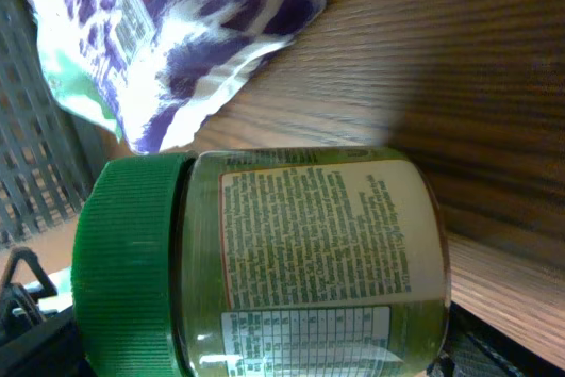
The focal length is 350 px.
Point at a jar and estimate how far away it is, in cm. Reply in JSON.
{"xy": [261, 260], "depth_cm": 7.2}
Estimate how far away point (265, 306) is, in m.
0.071
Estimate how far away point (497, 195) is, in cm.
9.4
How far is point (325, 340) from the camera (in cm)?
7.4
